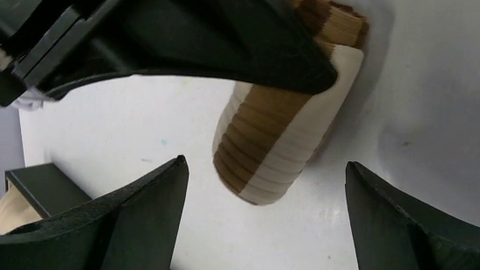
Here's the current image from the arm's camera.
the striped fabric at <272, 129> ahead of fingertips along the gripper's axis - 1.0 cm
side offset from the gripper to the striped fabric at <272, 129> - right by 0.3 cm
